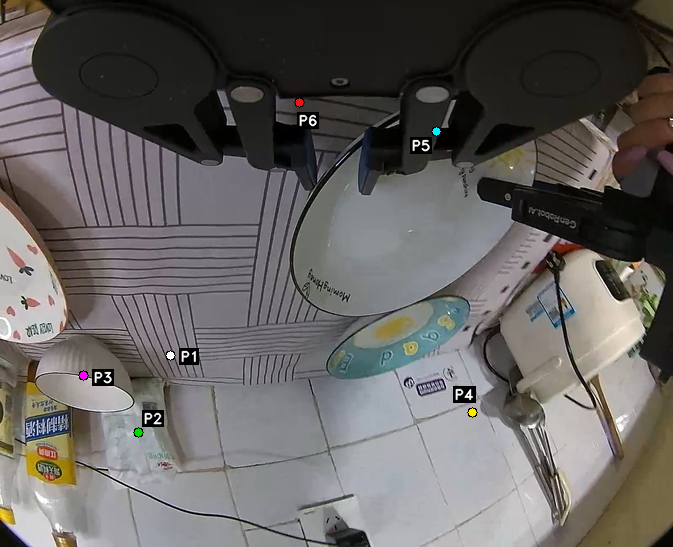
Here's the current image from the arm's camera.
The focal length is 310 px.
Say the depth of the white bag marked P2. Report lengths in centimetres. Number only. 28.0
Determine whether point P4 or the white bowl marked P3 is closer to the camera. white bowl marked P3
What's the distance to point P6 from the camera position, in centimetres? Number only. 15.3
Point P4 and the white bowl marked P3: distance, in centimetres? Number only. 55.9
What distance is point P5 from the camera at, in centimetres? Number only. 7.0
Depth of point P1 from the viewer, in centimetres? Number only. 30.9
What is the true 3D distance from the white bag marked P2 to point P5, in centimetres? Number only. 41.6
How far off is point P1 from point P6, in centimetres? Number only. 29.9
